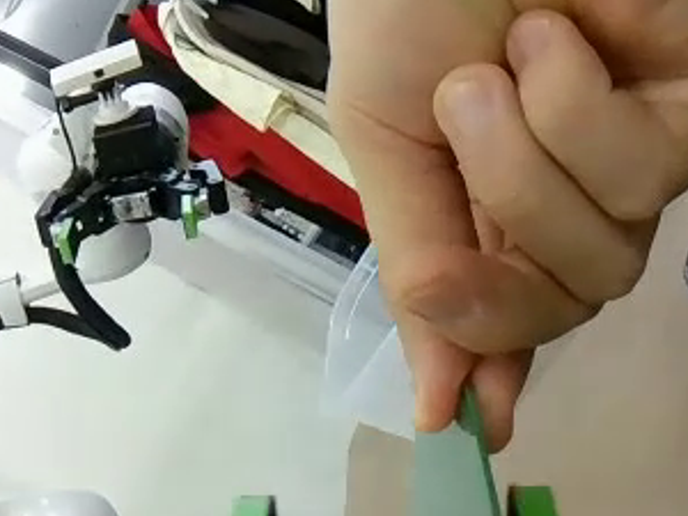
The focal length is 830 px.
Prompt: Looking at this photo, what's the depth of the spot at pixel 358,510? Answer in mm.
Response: 721 mm.

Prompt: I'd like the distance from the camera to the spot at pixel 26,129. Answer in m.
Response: Roughly 1.941 m from the viewpoint.

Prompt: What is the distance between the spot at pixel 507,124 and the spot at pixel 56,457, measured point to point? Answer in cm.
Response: My estimate is 196.3 cm.

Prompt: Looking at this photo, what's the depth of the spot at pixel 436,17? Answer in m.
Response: 0.151 m.

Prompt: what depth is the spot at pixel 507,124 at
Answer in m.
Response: I'd say 0.146 m.

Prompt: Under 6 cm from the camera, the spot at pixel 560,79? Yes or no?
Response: no

